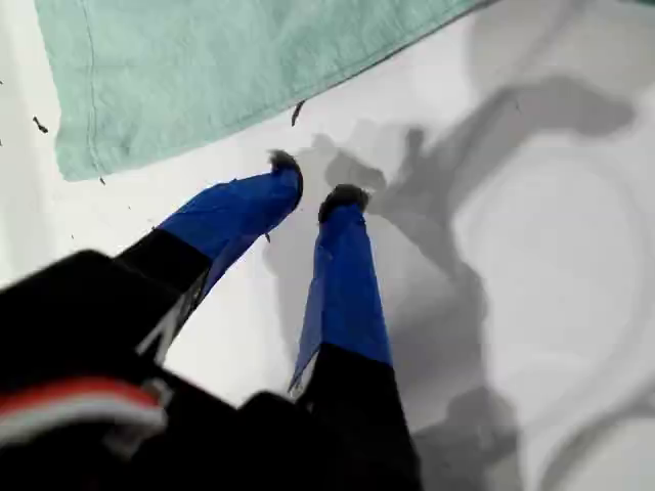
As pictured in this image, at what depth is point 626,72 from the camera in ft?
0.435

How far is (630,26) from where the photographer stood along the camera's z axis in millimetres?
129

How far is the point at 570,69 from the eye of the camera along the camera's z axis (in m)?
0.137

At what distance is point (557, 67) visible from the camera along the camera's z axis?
13.8 centimetres
